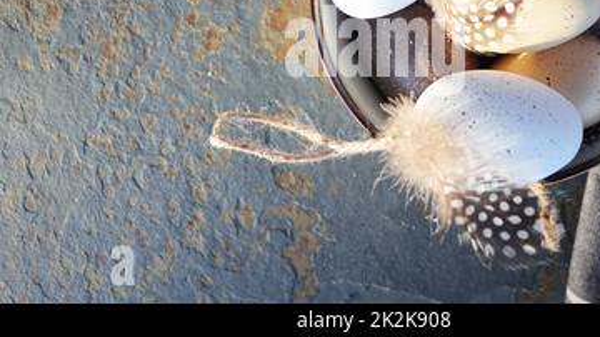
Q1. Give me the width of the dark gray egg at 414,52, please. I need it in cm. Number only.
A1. 4

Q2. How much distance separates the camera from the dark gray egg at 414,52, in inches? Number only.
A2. 18

